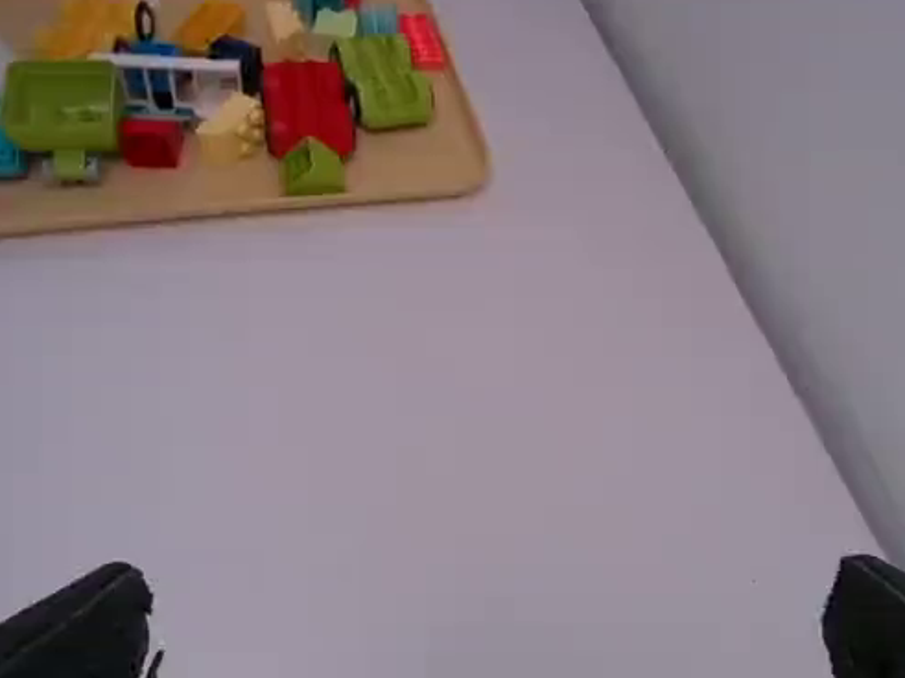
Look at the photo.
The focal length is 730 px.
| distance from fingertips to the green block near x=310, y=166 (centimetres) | 43.0 |
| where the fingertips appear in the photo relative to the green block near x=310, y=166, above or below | below |
